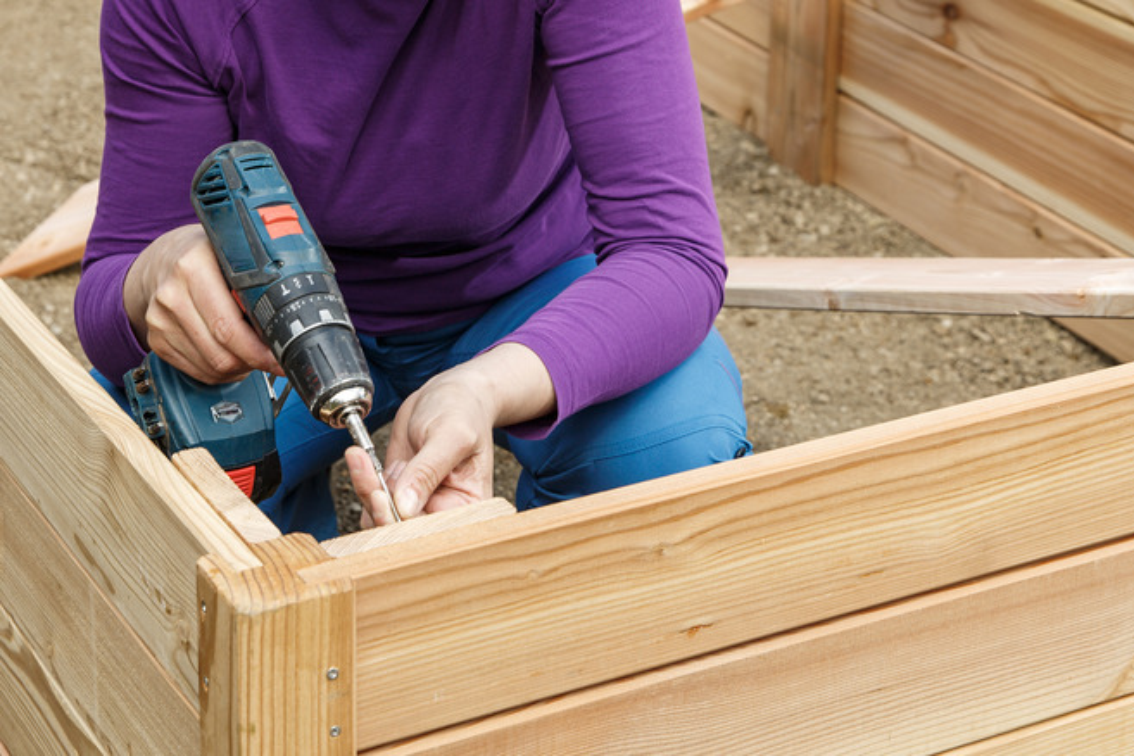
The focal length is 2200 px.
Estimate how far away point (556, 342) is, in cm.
143.5
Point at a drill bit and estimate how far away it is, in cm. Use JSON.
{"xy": [371, 453], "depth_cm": 134.6}
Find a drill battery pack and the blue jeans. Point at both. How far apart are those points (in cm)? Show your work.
Drill battery pack: at (209, 422), depth: about 146.2 cm
Blue jeans: at (551, 463), depth: about 161.0 cm
Offset across the image: about 22.1 cm
Depth offset = 161.0 - 146.2 = 14.8 cm
Total distance = sqrt(offset across the image^2 + depth offset^2) = sqrt(22.1^2 + 14.8^2) = 26.6 cm
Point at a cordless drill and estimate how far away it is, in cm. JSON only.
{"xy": [277, 294], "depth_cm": 137.6}
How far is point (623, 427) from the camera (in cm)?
155.9
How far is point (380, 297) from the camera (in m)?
1.678
